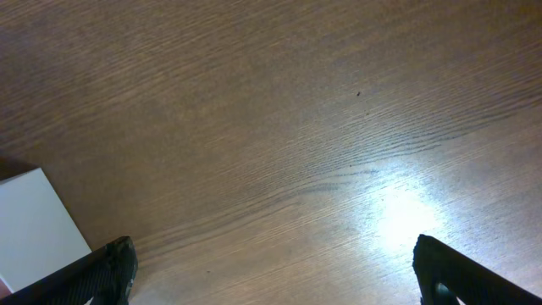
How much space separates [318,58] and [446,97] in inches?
5.85

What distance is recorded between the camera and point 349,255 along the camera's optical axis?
338 millimetres

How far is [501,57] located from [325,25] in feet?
0.639

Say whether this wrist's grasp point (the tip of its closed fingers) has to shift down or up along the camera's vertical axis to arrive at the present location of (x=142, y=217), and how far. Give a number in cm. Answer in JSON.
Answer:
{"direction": "down", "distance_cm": 3.9}

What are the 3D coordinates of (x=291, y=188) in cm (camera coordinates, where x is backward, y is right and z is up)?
(-30.9, 2.6, -4.2)

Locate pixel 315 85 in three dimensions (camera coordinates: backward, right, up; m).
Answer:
(-0.282, 0.048, 0.068)

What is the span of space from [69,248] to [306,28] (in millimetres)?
332

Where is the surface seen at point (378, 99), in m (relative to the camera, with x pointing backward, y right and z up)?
(-0.291, 0.116, 0.055)

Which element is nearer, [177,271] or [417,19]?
[417,19]

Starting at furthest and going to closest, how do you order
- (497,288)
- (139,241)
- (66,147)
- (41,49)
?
(139,241), (66,147), (41,49), (497,288)

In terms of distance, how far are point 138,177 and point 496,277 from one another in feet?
0.981

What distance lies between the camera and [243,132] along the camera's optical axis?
289 mm

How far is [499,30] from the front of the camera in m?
0.283

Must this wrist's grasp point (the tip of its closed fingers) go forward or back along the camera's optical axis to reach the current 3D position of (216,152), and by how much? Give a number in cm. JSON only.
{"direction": "forward", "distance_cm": 19.8}

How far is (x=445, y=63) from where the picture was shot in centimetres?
28.7

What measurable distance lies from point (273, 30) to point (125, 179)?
8.55 inches

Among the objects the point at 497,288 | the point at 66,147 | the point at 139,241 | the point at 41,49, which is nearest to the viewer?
the point at 497,288

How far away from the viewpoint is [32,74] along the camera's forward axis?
0.260 meters

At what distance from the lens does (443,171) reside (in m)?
0.319

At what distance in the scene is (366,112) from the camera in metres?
0.294

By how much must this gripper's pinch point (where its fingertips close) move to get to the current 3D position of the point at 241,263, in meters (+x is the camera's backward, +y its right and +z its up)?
(-0.234, -0.032, -0.099)

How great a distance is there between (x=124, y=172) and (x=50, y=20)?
155 millimetres

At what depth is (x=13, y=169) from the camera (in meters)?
0.281

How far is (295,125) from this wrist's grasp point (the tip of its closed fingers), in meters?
0.208

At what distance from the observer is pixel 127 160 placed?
0.944 feet

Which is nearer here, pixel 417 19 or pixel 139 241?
pixel 417 19

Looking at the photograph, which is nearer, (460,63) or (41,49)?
(41,49)
